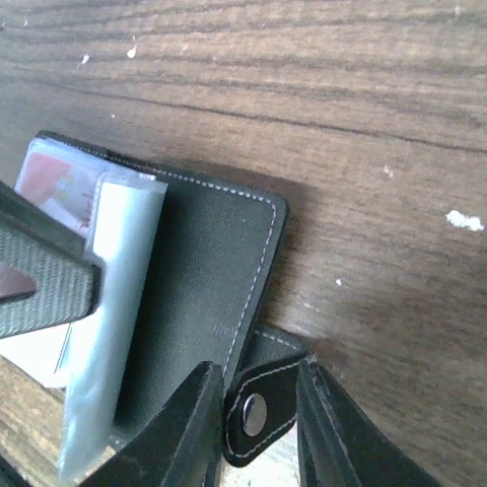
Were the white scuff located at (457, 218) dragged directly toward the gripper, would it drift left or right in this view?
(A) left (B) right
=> A
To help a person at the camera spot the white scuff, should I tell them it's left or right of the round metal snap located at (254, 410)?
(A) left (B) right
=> B
